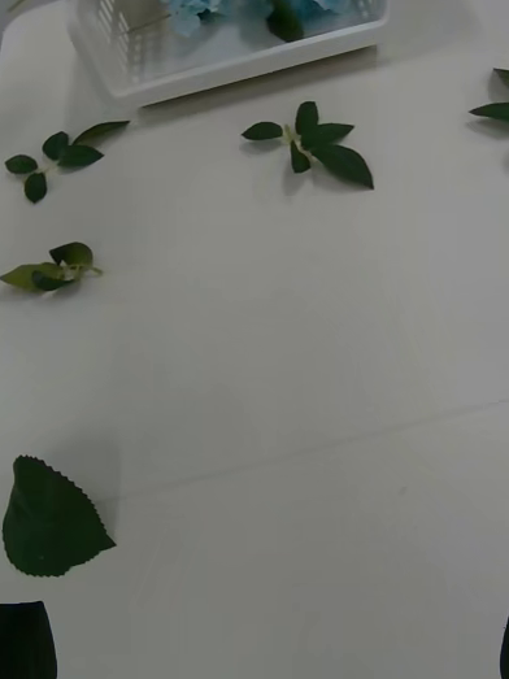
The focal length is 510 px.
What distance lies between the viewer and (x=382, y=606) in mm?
308

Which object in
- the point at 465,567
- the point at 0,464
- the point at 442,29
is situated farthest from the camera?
the point at 442,29

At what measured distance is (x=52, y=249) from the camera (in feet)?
1.741

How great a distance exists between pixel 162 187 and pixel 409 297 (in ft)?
0.995

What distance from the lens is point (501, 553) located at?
30.8 cm

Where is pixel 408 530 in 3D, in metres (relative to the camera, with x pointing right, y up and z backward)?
(0.102, -0.126, -0.329)

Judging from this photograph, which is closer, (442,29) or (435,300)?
(435,300)

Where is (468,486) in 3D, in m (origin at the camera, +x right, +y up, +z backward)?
(0.144, -0.099, -0.334)

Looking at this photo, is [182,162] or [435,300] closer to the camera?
[435,300]

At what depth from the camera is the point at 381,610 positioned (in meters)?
0.307

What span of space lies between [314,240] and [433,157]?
14.8cm

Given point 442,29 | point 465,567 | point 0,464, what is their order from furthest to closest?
point 442,29, point 0,464, point 465,567

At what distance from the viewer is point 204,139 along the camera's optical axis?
600 millimetres

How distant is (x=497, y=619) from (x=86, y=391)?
35.4 centimetres

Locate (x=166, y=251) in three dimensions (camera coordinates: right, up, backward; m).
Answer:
(-0.087, 0.088, -0.517)

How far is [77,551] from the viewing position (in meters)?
0.367

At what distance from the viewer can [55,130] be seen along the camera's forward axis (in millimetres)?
685

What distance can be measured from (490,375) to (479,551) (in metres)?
0.127

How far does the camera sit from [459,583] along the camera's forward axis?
30.5 centimetres

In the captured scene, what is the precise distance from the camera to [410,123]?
0.536 m

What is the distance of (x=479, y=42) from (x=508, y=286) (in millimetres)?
344

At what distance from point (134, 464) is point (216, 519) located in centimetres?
8.4
